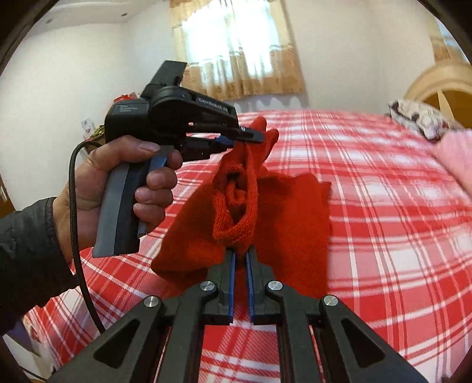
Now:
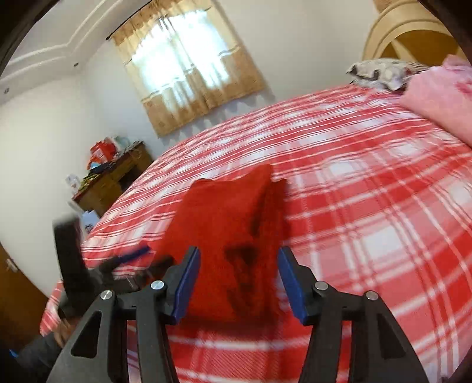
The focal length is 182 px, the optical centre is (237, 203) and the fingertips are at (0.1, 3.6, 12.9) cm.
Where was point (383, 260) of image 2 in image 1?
[404, 273]
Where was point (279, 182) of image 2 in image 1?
[324, 184]
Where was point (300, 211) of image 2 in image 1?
[341, 215]
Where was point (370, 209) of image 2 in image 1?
[398, 231]
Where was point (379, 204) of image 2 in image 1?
[404, 229]
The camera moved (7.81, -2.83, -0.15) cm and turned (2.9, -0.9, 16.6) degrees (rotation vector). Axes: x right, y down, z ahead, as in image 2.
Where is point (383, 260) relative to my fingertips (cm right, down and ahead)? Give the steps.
In image 1: (404, 273)
Lens distortion: too large to triangulate
Depth ≈ 13.4 cm
Right of the camera ≈ 14.9 cm
Down from the camera ≈ 5.9 cm
Offset = (right, down, depth) − fingertips = (14.9, 5.9, 13.4) − (0.1, 3.6, 12.9) = (14.8, 2.3, 0.5) cm
Would the fingertips close on that exact spot? no
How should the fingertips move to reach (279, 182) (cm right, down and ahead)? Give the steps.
In image 1: (324, 184)
Lens distortion: too large to triangulate
Depth ≈ 31.1 cm
Right of the camera = (x − centre x) × depth ÷ focal length = (279 − 237) × 31.1 ÷ 182 = 7.2 cm
Down from the camera = (y − centre y) × depth ÷ focal length = (182 − 203) × 31.1 ÷ 182 = -3.6 cm
Offset = (right, down, depth) − fingertips = (7.2, -3.6, 31.1) − (0.1, 3.6, 12.9) = (7.1, -7.2, 18.2) cm
Would the fingertips close on that exact spot? no
